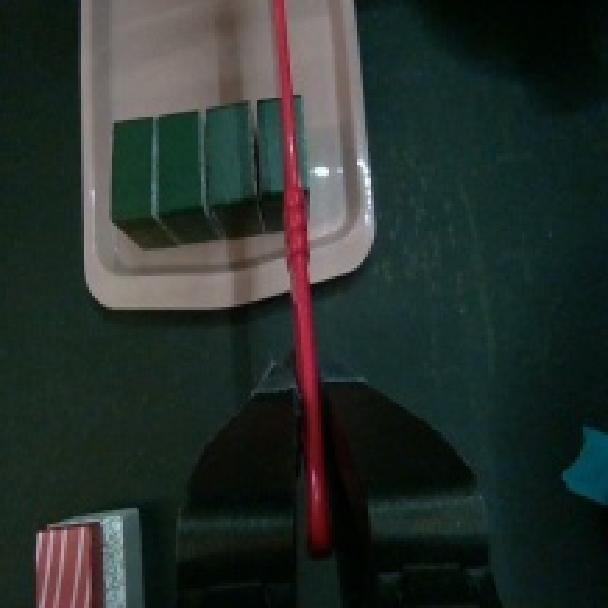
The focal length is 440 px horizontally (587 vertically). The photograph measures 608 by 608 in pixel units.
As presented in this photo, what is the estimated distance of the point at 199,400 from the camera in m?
0.217

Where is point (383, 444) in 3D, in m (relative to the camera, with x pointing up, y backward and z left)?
(-0.021, -0.086, -0.016)

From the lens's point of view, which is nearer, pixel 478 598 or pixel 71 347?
pixel 478 598

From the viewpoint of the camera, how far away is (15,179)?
24.3 centimetres

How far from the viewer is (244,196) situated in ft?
0.614

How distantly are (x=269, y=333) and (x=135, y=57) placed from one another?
145 mm

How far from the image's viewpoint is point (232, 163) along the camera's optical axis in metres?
0.190

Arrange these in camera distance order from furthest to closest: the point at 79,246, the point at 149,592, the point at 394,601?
1. the point at 79,246
2. the point at 149,592
3. the point at 394,601

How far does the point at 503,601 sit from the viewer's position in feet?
0.647

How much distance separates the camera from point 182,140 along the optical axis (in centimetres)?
19.1

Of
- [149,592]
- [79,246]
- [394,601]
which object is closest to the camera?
[394,601]

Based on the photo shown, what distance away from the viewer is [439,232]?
227 mm

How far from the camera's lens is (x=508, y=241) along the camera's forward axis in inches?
8.84

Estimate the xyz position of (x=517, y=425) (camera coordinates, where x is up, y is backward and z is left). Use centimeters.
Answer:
(-4.3, -21.0, -10.1)

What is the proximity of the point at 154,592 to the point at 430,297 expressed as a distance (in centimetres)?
17.3

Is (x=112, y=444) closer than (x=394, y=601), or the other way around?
(x=394, y=601)

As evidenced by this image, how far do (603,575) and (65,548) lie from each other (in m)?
0.236

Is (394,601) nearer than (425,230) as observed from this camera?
Yes

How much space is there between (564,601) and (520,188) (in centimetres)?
14.8

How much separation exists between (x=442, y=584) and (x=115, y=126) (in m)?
0.188

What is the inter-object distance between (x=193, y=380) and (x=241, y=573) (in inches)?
6.15

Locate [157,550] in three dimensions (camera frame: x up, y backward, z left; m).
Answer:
(-0.090, -0.206, 0.071)

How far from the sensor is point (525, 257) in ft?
0.731
